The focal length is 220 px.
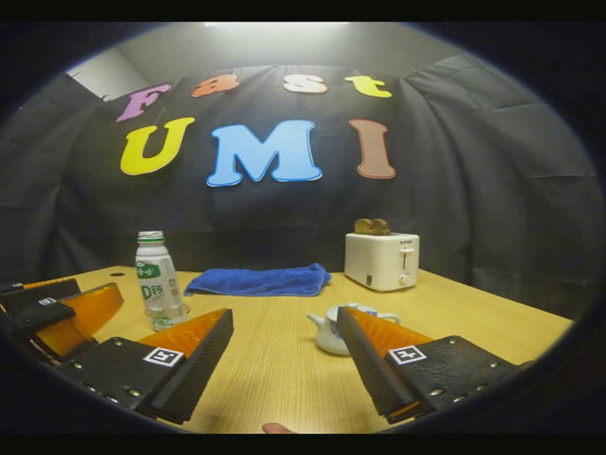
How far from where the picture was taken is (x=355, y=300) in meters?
0.432

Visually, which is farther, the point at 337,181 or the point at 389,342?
the point at 337,181

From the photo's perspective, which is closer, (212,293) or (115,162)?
(212,293)

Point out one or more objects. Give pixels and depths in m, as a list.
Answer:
- white toaster [382, 260]: 0.465 m
- blue towel [260, 281]: 0.499 m
- white teapot [325, 335]: 0.231 m

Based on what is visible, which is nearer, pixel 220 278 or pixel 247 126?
pixel 220 278

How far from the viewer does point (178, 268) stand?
0.665 meters

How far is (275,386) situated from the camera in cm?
15.9

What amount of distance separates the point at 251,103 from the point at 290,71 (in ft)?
1.100

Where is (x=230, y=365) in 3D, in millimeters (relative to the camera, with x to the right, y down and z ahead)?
(-78, 183, 191)

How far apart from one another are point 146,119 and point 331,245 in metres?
1.044

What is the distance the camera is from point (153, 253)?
22.1cm

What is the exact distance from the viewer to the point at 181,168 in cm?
67.2

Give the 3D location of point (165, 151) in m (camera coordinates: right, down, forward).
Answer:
(-0.521, -0.345, 0.658)

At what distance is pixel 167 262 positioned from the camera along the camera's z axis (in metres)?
0.236

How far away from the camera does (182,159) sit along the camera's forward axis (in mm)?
675

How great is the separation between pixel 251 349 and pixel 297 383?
0.309 ft

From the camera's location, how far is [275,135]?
2.282 feet

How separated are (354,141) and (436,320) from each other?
675 mm
